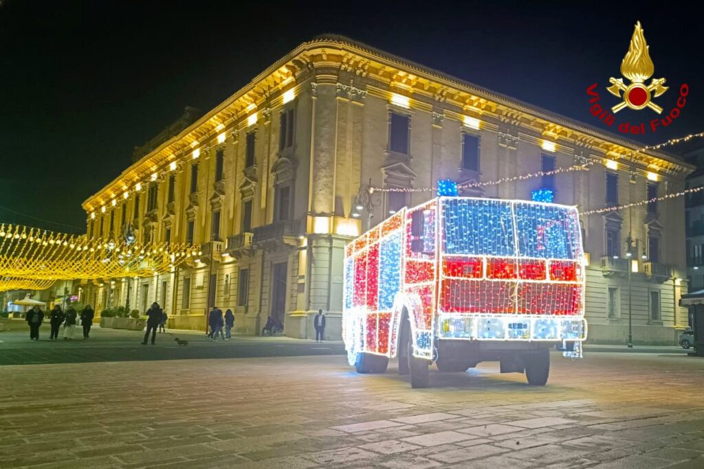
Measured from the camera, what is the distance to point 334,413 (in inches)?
292

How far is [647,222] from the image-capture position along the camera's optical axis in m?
44.6

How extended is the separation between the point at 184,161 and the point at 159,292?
9.54 metres

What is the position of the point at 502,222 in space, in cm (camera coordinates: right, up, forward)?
(235, 19, 1002)

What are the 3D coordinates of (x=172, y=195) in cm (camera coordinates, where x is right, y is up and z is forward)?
(-1290, 281, 4612)

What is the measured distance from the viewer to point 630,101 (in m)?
13.4

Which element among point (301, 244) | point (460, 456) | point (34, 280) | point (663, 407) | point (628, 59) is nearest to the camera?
point (460, 456)

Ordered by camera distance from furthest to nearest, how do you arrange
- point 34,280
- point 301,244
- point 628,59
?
point 34,280
point 301,244
point 628,59

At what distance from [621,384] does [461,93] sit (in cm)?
2491

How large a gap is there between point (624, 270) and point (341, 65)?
2366 cm

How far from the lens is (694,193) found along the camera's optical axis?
2074 inches

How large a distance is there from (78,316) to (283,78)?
28008 millimetres

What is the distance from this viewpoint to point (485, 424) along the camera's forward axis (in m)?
6.59

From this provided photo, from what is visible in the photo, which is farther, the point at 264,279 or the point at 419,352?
the point at 264,279

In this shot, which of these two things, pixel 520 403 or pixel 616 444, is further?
pixel 520 403

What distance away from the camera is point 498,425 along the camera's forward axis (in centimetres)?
655

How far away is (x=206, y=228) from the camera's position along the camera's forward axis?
132 ft

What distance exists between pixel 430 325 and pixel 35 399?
5398mm

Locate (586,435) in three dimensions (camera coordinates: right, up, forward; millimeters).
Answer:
(2204, -1891, 6035)

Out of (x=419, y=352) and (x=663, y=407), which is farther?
(x=419, y=352)

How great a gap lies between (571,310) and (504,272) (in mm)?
1304

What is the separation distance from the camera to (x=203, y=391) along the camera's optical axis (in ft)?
31.1

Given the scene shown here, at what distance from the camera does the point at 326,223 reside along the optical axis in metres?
29.7
